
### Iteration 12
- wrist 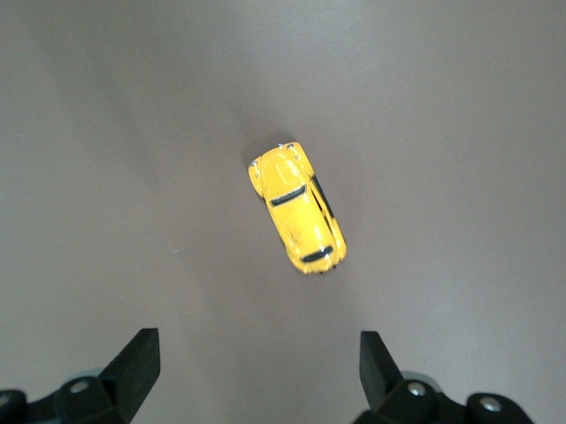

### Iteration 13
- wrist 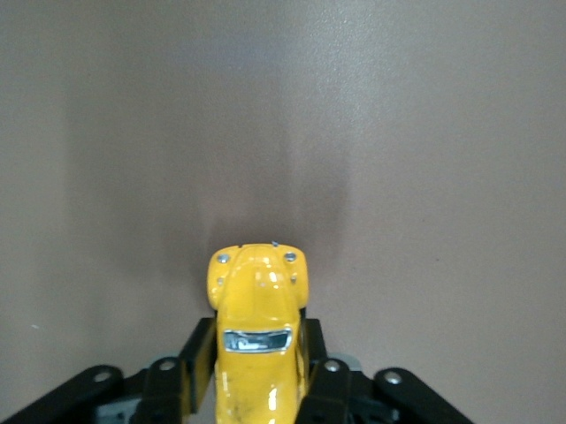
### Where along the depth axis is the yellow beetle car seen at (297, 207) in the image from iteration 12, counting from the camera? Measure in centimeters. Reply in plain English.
The camera is 25.2 centimetres from the yellow beetle car seen at (297, 207) in the image from iteration 12.

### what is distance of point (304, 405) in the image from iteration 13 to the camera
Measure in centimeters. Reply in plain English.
Point (304, 405) in the image from iteration 13 sits about 9.0 centimetres away.

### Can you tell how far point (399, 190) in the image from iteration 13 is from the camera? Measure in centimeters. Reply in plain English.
Approximately 17.7 centimetres.

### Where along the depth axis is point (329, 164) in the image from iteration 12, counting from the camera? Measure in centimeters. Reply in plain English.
About 28.1 centimetres.

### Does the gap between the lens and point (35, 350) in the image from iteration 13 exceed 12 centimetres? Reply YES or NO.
YES

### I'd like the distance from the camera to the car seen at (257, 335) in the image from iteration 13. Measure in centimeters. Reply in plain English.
13.9 centimetres, roughly.

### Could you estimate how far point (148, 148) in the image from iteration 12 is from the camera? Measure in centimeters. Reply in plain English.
I'd estimate 29.2 centimetres.

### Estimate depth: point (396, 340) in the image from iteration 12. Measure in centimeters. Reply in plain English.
It's about 29.9 centimetres away.

